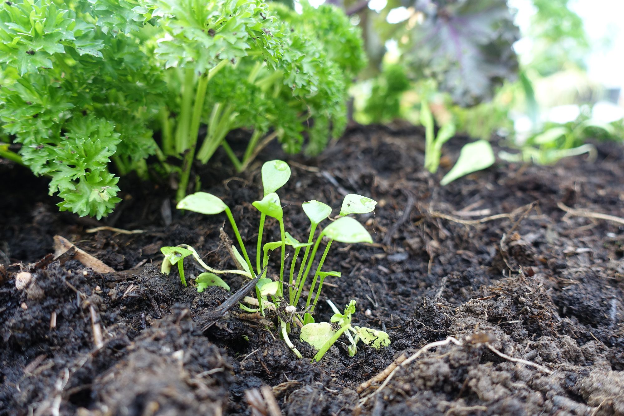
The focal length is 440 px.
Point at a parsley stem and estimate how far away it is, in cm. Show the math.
Location: (192, 135)
Opposite edges: (178, 200), (203, 75)
Size in pixels = sqrt((203 - 178)**2 + (200 - 75)**2) = 127 px
Actual size ~ 6.4 cm
Depth = focal length * actual size / size in pixels = 440 * 6.4 / 127 = 22.2 cm
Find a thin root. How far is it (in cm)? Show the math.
Location: (518, 359)
Opposite edges: (485, 345), (551, 373)
Size in pixels = sqrt((551 - 485)**2 + (373 - 345)**2) = 72 px
Actual size ~ 2.5 cm
Depth = focal length * actual size / size in pixels = 440 * 2.5 / 72 = 15.3 cm
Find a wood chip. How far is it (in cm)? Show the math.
Location: (80, 255)
Opposite edges: (54, 242), (113, 272)
Size in pixels = sqrt((113 - 54)**2 + (272 - 242)**2) = 66 px
Actual size ~ 2.8 cm
Depth = focal length * actual size / size in pixels = 440 * 2.8 / 66 = 18.7 cm
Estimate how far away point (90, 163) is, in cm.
17.8
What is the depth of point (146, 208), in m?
0.23
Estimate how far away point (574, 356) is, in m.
0.17
